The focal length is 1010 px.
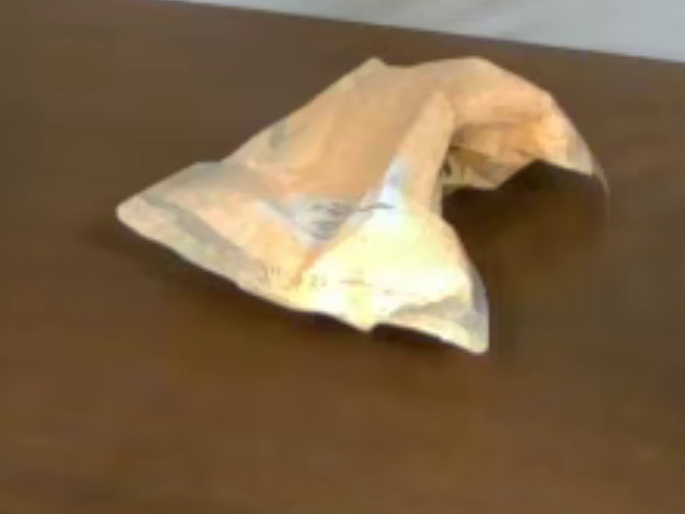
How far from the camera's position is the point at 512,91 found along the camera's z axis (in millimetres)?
442

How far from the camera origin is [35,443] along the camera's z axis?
336 mm

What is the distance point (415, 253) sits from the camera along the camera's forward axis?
1.217 ft

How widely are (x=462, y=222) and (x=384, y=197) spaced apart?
0.07 meters

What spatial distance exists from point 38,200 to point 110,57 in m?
0.15

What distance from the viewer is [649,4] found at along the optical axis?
58.6 centimetres

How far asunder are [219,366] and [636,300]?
0.555 ft

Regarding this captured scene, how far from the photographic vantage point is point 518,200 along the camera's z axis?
1.534ft

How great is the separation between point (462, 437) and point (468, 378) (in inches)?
1.17

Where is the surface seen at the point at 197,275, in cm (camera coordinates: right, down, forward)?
(-5.8, 0.7, 41.1)

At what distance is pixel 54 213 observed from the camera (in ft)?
1.45

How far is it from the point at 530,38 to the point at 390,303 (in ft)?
1.01

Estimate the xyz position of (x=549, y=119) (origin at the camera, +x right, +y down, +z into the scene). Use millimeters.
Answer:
(91, -61, 443)

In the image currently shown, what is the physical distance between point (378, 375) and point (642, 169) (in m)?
0.20

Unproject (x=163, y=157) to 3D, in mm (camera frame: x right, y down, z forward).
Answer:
(-86, -48, 485)

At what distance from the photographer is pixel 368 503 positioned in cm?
32.3

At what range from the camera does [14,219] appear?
436 mm

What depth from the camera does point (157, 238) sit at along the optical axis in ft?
1.28
